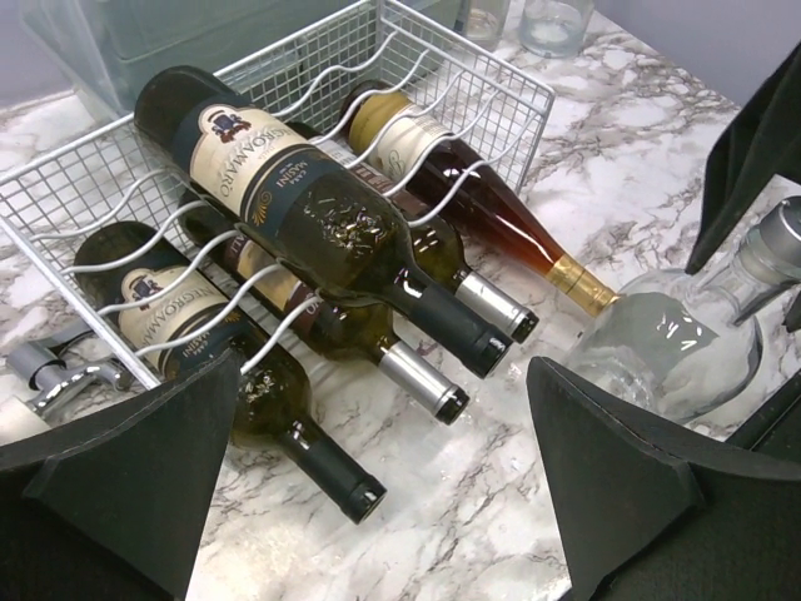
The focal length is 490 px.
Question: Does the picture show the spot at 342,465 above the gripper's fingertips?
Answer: no

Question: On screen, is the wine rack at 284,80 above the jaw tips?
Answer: yes

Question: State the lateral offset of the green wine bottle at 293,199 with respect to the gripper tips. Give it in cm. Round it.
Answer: left: 6 centimetres

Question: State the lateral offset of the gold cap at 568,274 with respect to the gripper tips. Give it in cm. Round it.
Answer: right: 15 centimetres

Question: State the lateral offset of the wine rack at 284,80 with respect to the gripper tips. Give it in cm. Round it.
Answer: left: 10 centimetres

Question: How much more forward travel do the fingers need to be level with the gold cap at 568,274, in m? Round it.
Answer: 0.22 metres

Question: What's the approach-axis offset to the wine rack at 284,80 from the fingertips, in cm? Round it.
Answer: 35 centimetres

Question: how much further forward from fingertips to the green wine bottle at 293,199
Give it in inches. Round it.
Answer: 6 inches

